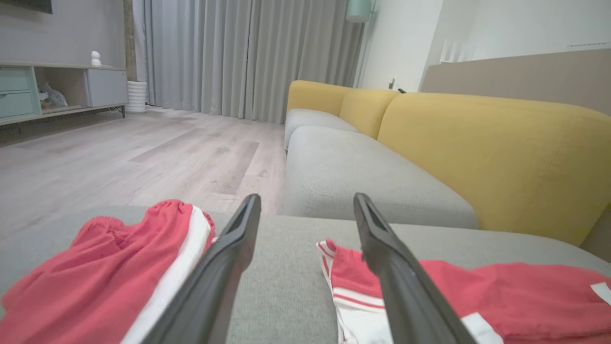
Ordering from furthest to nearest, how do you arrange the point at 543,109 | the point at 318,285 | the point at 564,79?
1. the point at 564,79
2. the point at 543,109
3. the point at 318,285

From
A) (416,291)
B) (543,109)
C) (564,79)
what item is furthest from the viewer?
(564,79)

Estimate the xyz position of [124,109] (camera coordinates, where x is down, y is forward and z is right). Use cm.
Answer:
(-76.6, 239.6, -190.9)

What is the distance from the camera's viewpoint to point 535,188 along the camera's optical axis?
605mm

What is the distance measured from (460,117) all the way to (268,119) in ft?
9.85

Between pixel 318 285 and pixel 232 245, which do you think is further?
pixel 318 285

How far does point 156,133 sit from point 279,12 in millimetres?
2319

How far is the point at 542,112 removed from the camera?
0.62 metres

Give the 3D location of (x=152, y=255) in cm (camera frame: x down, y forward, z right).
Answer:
(6.9, 21.8, -14.6)

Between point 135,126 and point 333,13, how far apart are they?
2.84 metres

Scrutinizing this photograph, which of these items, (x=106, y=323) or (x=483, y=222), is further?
(x=483, y=222)

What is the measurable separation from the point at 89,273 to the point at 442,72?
187.9 cm

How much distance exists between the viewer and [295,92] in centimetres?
288.3

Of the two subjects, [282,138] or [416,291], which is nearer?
[416,291]

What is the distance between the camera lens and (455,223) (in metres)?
0.67

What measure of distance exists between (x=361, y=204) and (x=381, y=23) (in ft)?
10.64

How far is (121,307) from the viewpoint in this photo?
0.18 metres

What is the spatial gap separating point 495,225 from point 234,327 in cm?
79.7

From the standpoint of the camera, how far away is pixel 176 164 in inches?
59.14

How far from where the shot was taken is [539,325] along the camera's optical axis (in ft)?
0.73

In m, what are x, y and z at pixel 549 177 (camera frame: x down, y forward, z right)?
(-0.014, 0.582, 0.638)

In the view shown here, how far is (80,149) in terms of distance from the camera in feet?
4.82

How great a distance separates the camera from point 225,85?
10.953 feet
